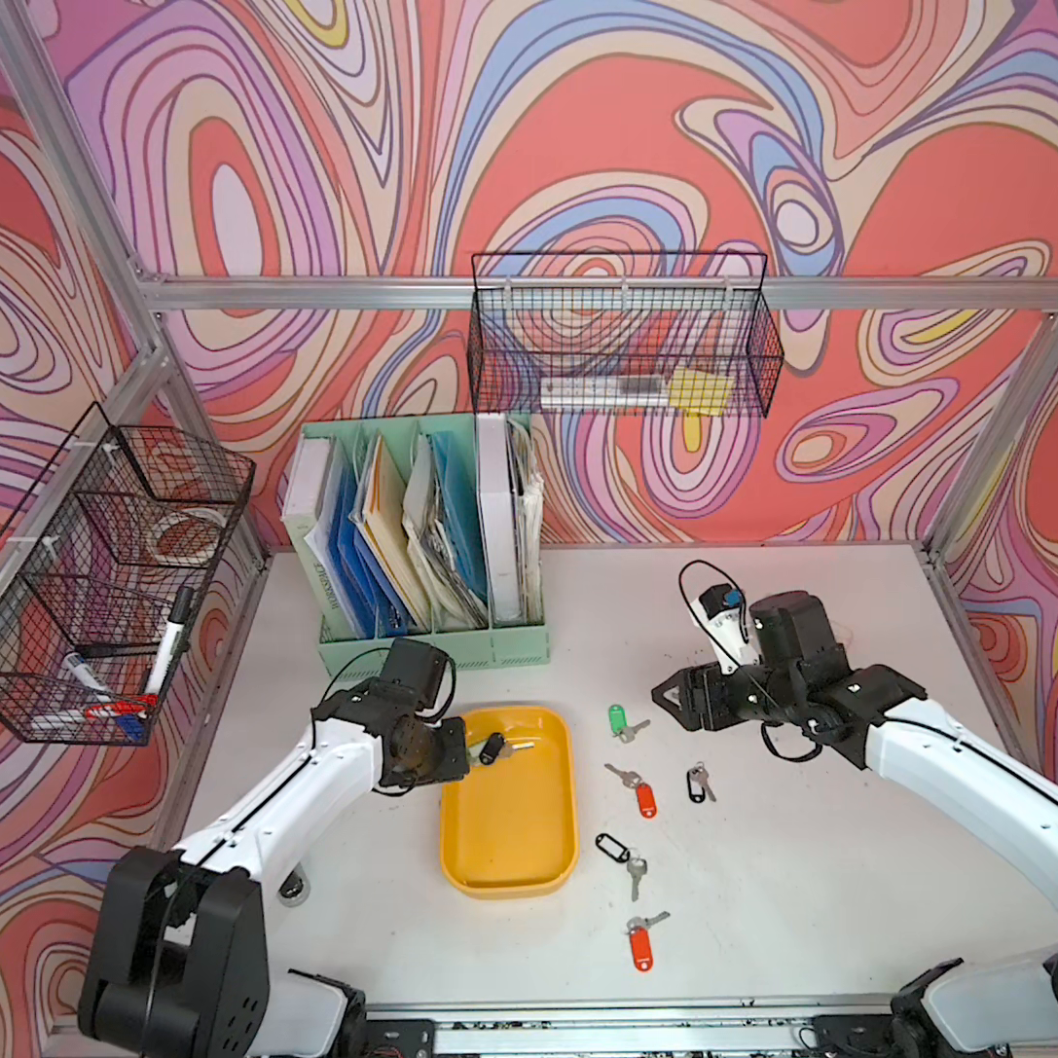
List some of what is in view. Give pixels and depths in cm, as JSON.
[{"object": "key with black white tag", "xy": [604, 842], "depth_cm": 90.3}, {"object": "white binder in rack", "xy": [497, 518], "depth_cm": 95.4}, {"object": "green file organizer rack", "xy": [419, 537], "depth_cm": 93.3}, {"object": "yellow sticky note pad", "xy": [691, 389], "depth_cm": 93.1}]
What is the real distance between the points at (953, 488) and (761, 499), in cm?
31.4
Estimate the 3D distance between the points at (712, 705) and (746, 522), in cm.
58.7
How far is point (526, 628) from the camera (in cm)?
107.6
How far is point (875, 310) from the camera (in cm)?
96.0
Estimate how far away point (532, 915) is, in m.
0.849
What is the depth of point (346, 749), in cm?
57.6
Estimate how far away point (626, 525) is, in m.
1.238
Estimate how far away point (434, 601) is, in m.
1.036
